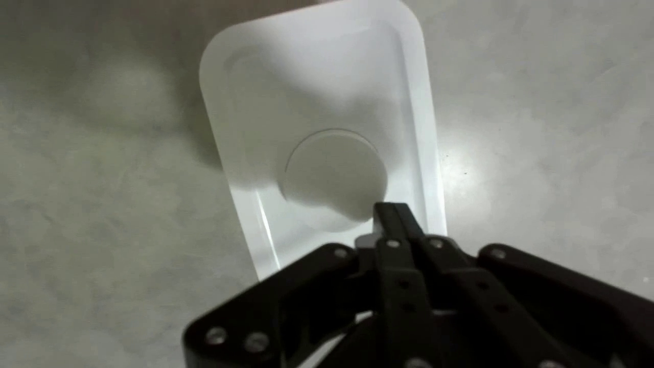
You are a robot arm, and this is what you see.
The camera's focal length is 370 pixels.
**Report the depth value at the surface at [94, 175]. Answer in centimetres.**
Estimated at 35.4cm.

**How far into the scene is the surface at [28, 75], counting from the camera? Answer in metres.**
About 0.325m.

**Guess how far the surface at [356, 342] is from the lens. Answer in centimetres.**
Roughly 8.7cm from the viewpoint.

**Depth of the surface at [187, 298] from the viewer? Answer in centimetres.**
40.0cm or so.

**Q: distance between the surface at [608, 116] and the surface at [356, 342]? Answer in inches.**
14.9in or so.

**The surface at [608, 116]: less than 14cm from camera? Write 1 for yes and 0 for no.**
0

